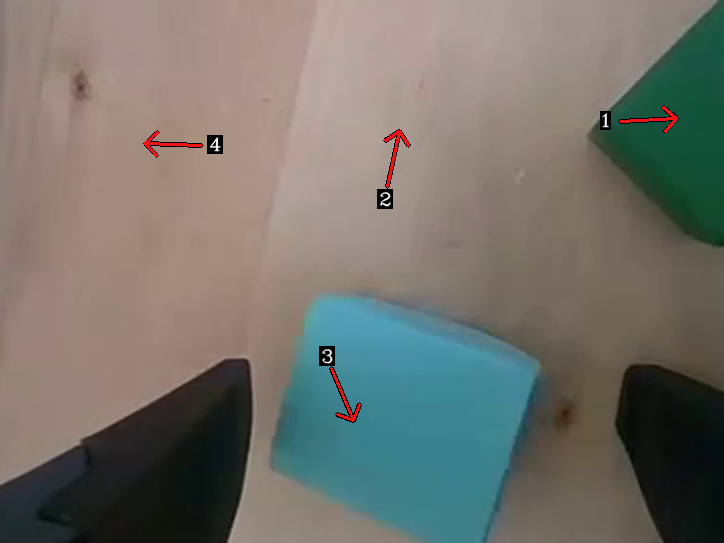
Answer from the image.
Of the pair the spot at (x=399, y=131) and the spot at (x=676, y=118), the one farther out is the spot at (x=399, y=131).
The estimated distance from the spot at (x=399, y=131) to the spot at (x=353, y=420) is 47 mm.
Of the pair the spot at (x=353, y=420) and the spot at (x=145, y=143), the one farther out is the spot at (x=145, y=143).
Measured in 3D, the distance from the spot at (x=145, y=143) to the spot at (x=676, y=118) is 86 mm.
